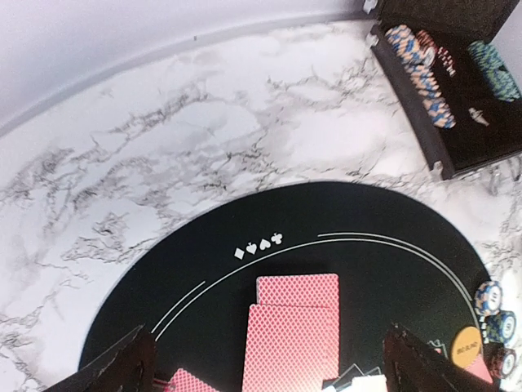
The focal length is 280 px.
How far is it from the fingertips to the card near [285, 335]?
Measured at the fingertips, my distance to the card near [285, 335] is 11.0 centimeters.
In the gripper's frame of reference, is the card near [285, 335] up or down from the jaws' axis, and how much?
The up/down offset of the card near [285, 335] from the tool axis, in the gripper frame, is 8.4 centimeters down.
